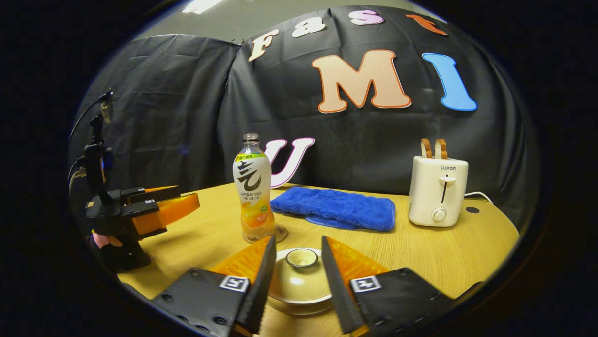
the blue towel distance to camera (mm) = 372
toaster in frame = yes
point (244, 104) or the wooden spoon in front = no wooden spoon in view
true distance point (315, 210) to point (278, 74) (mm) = 821
